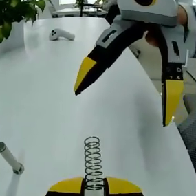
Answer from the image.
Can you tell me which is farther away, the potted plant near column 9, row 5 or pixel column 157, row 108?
The potted plant near column 9, row 5 is the more distant one.

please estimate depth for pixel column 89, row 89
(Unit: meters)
About 0.32 meters from the camera.

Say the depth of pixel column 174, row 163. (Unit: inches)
About 7 inches from the camera.

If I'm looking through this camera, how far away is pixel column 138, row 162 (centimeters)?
Looks like 18 centimeters.

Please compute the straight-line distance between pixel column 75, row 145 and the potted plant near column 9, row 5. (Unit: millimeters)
That's roughly 571 millimeters.

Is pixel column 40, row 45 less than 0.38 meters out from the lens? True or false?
false

